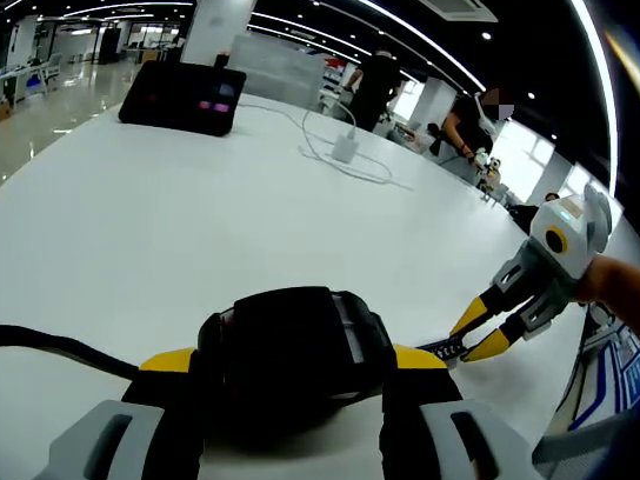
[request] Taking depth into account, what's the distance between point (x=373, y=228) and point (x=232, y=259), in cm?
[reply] 20.8 cm
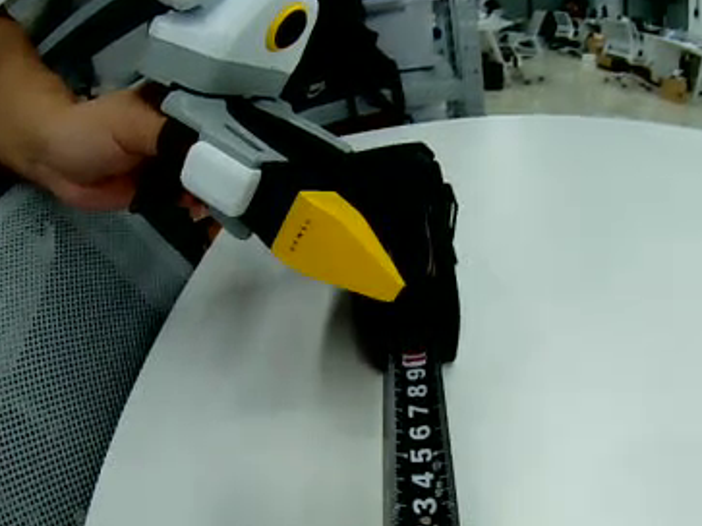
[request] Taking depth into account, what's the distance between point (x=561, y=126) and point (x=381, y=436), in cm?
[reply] 40.8 cm
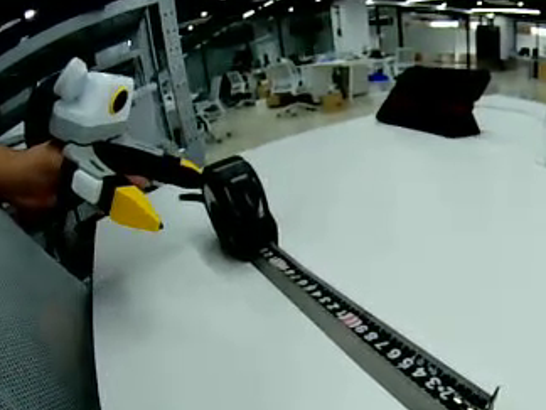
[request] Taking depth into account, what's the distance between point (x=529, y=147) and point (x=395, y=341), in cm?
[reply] 45.8 cm
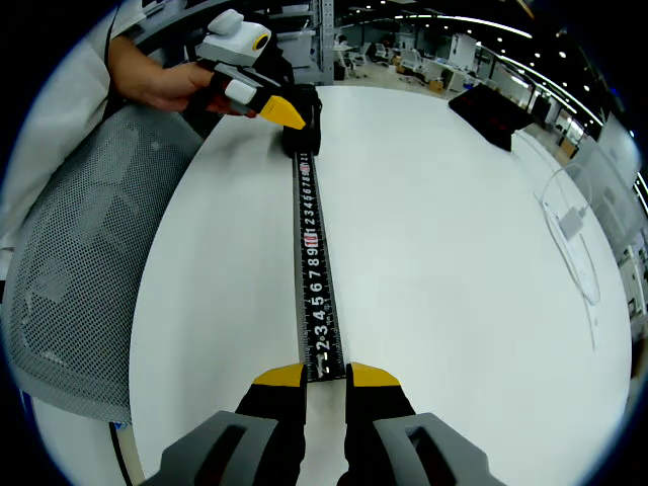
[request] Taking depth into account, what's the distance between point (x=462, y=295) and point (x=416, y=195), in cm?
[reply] 11.4 cm
